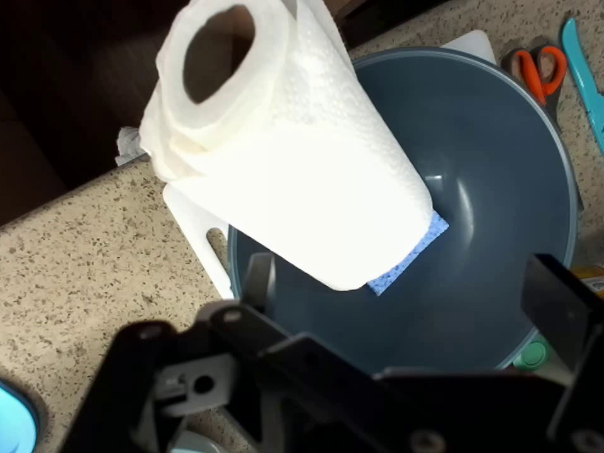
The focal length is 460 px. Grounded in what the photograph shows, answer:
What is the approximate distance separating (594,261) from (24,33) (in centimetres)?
124.8

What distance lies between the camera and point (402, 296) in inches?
18.87

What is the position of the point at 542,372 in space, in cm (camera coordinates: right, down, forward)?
(23.4, 14.3, 44.3)

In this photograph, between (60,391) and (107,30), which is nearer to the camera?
(60,391)

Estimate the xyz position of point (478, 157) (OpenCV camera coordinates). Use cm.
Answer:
(16.8, -6.6, 43.5)

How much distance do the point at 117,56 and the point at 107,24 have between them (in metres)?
0.075

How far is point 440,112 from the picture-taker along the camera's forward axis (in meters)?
0.410

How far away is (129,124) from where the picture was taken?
1.199 meters

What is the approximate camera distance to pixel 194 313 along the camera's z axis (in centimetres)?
47.5

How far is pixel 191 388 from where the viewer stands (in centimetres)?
11.4

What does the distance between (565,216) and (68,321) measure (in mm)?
468

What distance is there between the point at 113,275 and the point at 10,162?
610 millimetres

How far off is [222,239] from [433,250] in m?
0.220

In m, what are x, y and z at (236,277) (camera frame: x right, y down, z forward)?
(-0.048, 0.038, 0.341)

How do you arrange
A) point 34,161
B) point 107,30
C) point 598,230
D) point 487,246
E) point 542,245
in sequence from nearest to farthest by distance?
1. point 542,245
2. point 487,246
3. point 598,230
4. point 34,161
5. point 107,30

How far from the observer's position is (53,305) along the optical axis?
1.467 ft

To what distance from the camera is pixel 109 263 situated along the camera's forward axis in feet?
1.474

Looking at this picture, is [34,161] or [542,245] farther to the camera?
[34,161]

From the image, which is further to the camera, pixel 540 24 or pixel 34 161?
pixel 34 161

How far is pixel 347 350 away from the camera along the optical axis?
43.2 centimetres

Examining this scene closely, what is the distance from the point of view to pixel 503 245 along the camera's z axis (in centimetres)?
44.6

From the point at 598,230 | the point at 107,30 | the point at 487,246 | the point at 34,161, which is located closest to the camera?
the point at 487,246

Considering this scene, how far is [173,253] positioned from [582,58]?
0.481 metres
